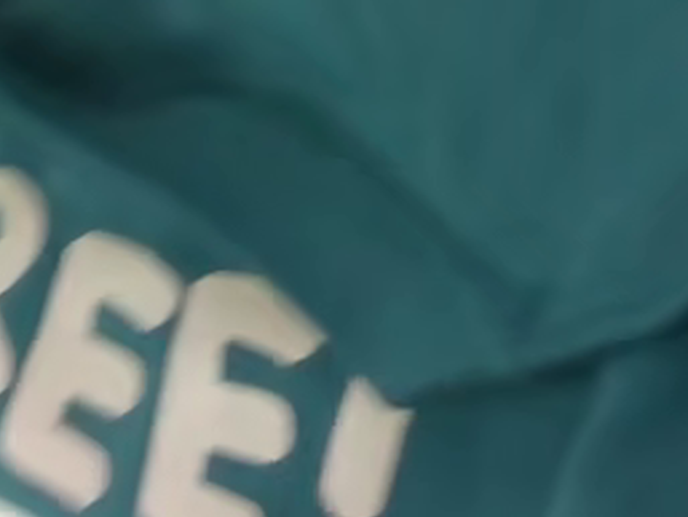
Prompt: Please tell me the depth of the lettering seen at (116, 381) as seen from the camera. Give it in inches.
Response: Around 13.4 in.

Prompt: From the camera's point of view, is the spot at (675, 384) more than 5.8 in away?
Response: yes

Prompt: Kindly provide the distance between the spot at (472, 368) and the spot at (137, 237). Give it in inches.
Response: Looks like 3.4 in.

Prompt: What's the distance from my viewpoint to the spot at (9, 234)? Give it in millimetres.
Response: Looks like 362 mm.

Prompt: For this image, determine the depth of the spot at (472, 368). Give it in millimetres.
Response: Somewhere near 286 mm.

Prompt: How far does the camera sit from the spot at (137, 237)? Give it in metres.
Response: Approximately 0.337 m.

